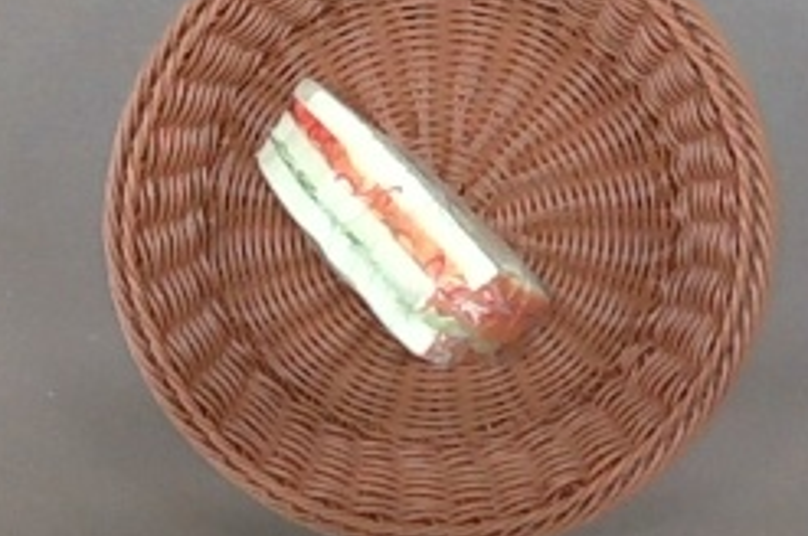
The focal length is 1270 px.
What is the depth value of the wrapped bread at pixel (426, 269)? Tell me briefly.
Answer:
Roughly 0.493m from the viewpoint.
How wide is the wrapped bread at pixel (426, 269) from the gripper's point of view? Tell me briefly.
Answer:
My estimate is 0.053m.
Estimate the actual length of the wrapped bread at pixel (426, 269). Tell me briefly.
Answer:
Somewhere around 0.141m.
